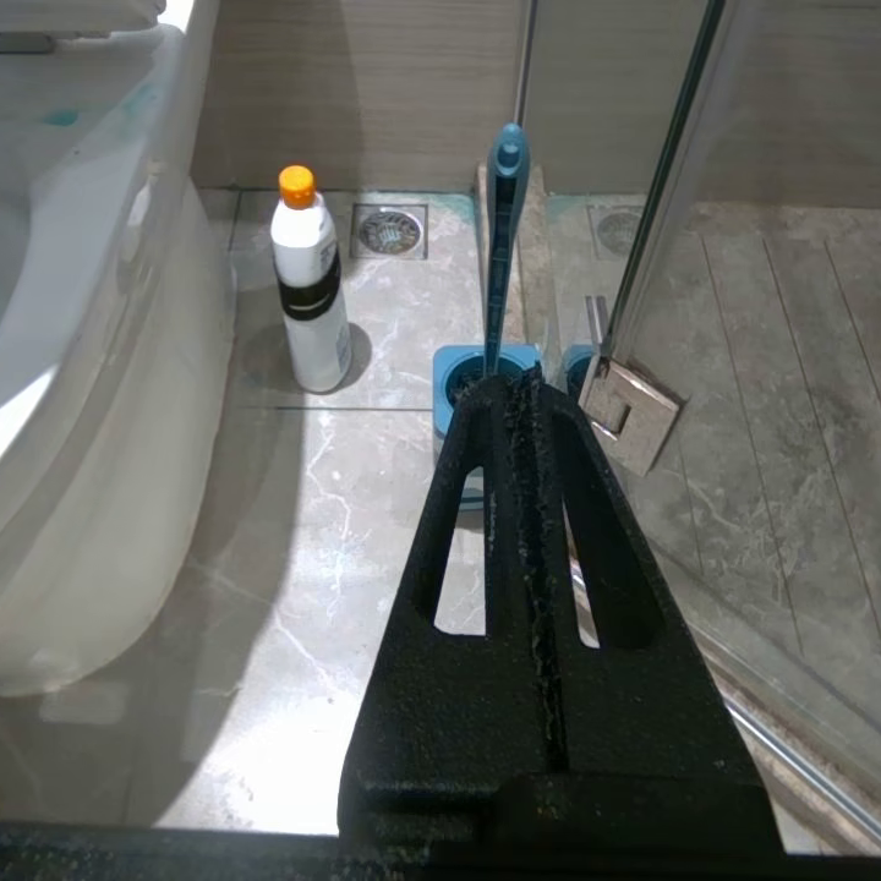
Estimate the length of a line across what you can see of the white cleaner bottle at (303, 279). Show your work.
Real size ≈ 5.6 cm
Opposite edges: (278, 283), (339, 274)
Apparent size = √((339 − 278)² + (283 − 274)²) = 62 px
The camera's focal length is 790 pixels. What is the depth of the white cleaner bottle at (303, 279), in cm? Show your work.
Depth = focal length × real size ÷ apparent size = 790 × 5.6 ÷ 62 = 71.4 cm
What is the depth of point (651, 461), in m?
0.534
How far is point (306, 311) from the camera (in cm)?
74.4
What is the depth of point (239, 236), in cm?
95.1
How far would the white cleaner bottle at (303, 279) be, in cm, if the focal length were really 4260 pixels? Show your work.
Depth = focal length × real size ÷ apparent size = 4260 × 5.6 ÷ 62 = 384.8 cm
